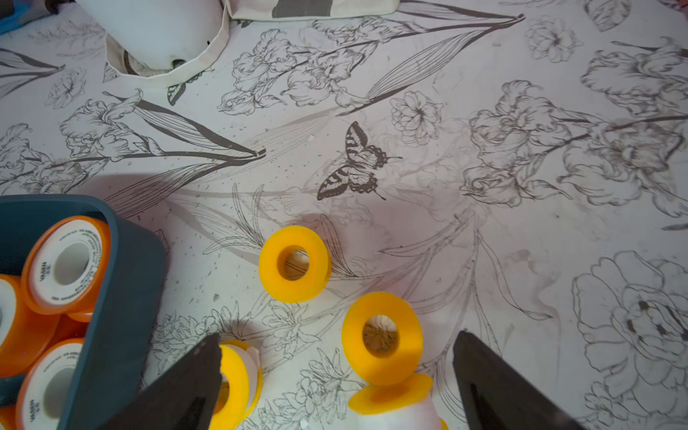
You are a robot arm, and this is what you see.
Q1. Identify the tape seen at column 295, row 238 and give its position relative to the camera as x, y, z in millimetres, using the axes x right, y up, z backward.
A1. (-36, -21, -204)

